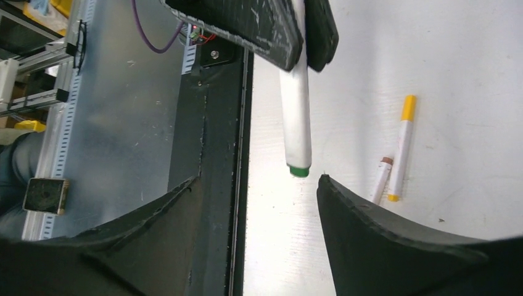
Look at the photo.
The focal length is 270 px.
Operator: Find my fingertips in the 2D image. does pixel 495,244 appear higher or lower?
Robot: lower
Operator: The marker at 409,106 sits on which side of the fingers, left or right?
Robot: right
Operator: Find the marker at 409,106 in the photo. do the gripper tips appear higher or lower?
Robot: lower
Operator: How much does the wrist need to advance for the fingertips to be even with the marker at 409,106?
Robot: 14.9 cm
